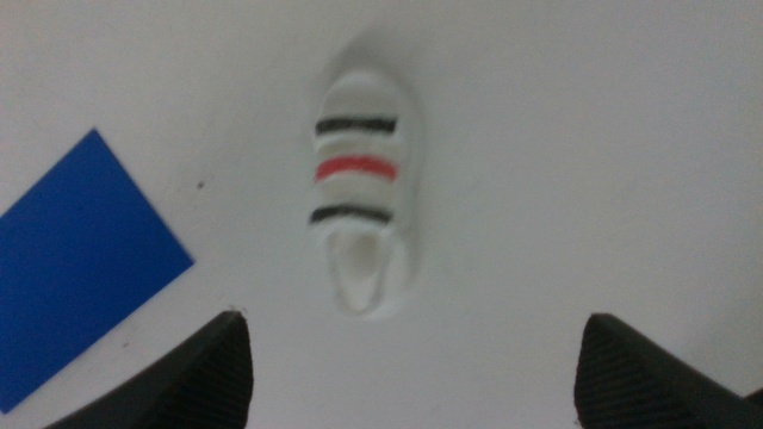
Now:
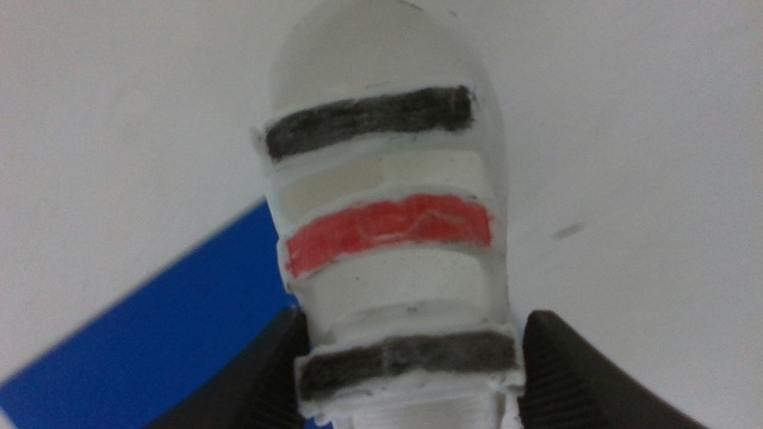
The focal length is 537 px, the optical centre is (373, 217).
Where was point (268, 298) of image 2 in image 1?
[50, 228]
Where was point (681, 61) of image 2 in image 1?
[238, 92]
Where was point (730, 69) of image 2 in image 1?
[262, 96]
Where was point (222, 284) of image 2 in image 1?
[28, 220]
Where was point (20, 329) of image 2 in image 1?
out of view
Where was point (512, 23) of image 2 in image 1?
[156, 73]
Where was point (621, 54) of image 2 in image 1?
[209, 89]
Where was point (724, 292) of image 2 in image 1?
[272, 219]
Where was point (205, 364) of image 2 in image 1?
[23, 266]
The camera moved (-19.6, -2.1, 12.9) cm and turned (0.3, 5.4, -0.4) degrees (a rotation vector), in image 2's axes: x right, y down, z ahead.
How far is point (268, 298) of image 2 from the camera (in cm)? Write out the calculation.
Same point in image 1: (50, 228)
Lens distortion: small
Without the rotation = (50, 228) rotated by (-0.3, -5.4, 0.4) degrees = (-23, 229)
Shift in x = -23 - 268 = -291 px
Pixels from centre = -23 - 373 = -396 px
Depth = (focal length * move right - pixels from centre * move ahead) / shift = (537 * (-19.6) - (-396) * 12.9) / (-291) = (-10525.2 - (-5108.4)) / (-291) = -5416.8 / (-291) = 18.6 cm
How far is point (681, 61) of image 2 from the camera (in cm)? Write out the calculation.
Same point in image 1: (238, 92)
Lens distortion: small
Without the rotation = (238, 92) rotated by (-0.3, -5.4, 0.4) degrees = (184, 90)
Shift in x = 184 - 681 = -497 px
Pixels from centre = 184 - 373 = -189 px
Depth = (focal length * move right - pixels from centre * move ahead) / shift = (537 * (-19.6) - (-189) * 12.9) / (-497) = (-10525.2 - (-2438.1)) / (-497) = -8087.1 / (-497) = 16.3 cm
